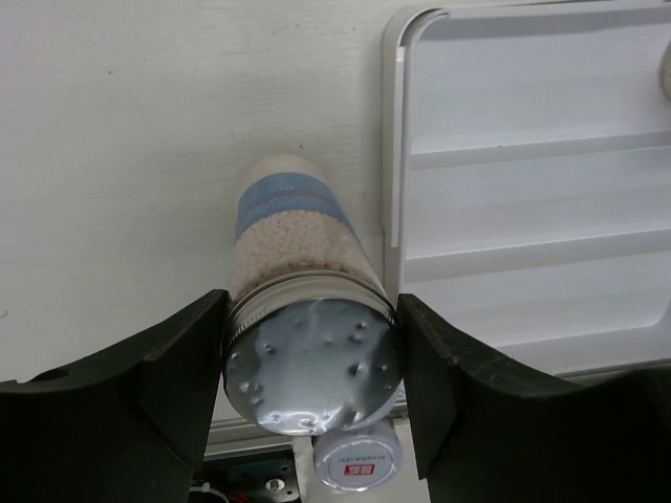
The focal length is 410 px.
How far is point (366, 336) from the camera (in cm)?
12.3
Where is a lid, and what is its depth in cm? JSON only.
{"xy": [358, 460], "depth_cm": 27.5}
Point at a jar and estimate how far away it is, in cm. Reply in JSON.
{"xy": [312, 350], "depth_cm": 12.2}
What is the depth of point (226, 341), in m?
0.125
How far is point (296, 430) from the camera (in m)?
0.132
